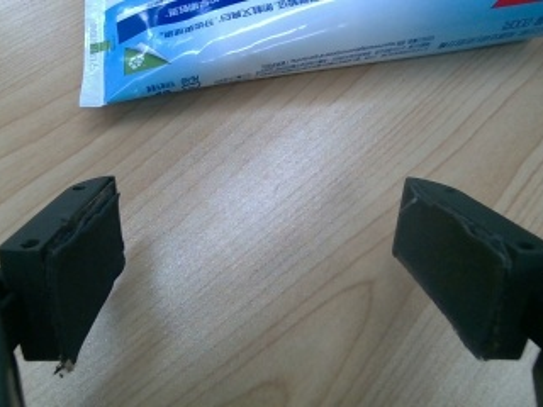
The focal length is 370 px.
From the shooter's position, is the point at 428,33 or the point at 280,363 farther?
the point at 428,33

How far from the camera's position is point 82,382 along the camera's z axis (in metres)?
0.10

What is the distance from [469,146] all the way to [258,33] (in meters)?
0.09

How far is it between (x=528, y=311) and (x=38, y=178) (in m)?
0.14

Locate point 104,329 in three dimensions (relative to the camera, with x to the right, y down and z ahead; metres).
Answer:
(-0.048, 0.037, 0.102)

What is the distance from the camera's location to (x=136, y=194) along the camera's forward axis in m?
0.12

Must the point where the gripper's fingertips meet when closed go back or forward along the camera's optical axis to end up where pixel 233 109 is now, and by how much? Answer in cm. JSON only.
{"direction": "forward", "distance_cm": 2.7}

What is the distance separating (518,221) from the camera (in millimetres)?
134

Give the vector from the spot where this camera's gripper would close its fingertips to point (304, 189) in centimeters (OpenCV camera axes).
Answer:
(1.2, -0.7, 1.7)

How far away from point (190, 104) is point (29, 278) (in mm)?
93

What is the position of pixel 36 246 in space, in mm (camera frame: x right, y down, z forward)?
(-41, 8, 61)

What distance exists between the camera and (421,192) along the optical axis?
0.09 m

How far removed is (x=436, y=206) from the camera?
0.09 m

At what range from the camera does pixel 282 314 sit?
4.36 inches

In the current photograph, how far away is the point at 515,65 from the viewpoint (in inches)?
6.48

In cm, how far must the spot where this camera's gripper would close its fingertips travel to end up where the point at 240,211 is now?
1.4

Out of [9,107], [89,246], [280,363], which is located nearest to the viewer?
[89,246]

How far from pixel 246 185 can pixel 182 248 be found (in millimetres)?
31

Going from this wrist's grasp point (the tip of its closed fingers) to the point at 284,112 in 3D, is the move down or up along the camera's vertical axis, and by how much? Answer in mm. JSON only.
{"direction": "up", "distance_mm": 37}

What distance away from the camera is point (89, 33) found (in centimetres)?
13.6

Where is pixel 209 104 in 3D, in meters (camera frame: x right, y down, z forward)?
(-0.024, -0.038, 0.139)

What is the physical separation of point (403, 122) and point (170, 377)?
0.12 meters

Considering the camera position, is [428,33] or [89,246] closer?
[89,246]

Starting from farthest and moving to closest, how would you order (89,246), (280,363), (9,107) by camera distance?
(9,107) > (280,363) > (89,246)

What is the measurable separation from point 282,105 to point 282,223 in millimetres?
48

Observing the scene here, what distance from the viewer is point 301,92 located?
0.15 meters

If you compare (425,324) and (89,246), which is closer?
(89,246)
